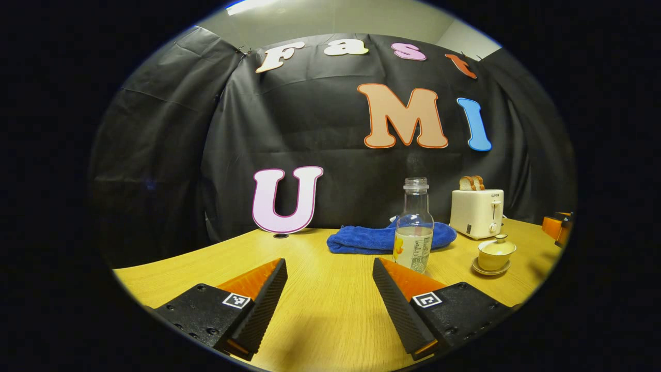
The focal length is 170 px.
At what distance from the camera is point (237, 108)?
662 mm

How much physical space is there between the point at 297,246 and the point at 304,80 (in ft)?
2.667

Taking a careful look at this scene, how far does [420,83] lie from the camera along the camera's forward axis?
528 mm

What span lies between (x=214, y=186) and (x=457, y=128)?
3.769ft

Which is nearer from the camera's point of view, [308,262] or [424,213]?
[424,213]

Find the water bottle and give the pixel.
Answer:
(413, 227)

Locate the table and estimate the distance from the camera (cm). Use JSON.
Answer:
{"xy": [320, 310], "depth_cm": 16.8}

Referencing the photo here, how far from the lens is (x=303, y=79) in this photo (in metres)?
0.637

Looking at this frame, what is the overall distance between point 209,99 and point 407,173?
1053 millimetres

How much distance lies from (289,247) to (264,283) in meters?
0.375

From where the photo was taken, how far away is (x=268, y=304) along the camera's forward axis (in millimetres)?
73

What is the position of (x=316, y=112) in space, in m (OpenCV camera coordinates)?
(-0.069, -0.371, 0.642)

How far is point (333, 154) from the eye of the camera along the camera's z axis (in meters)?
0.635

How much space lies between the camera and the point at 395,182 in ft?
1.921

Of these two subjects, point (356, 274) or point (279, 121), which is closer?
point (356, 274)

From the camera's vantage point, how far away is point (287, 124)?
67.2 centimetres

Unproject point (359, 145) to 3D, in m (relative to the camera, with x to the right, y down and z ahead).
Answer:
(0.105, -0.190, 0.610)

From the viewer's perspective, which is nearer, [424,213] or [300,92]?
[424,213]

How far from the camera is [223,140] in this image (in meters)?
0.662
